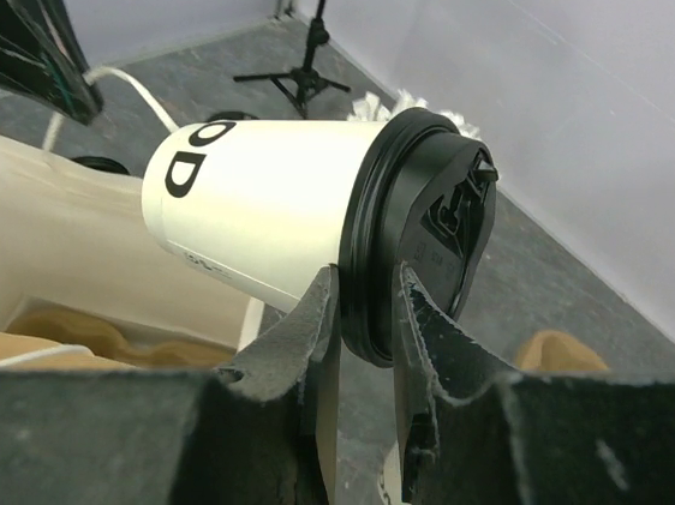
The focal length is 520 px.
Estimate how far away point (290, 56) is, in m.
0.884
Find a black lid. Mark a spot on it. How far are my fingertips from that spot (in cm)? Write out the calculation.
Where the fingertips would meet: at (367, 277), depth ≈ 15.0 cm
Black lid: at (423, 193), depth ≈ 15.6 cm
Ahead = object depth - fingertip depth = 15.6 - 15.0 = 0.6 cm
Right of the fingertips ≈ 1.7 cm
Down from the fingertips ≈ -2.4 cm
Total distance = sqrt(ahead^2 + right^2 + down^2) = sqrt(0.6^2 + 1.7^2 + (-2.4)^2) = 3.0 cm
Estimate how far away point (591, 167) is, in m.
0.733
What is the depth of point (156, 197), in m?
0.196
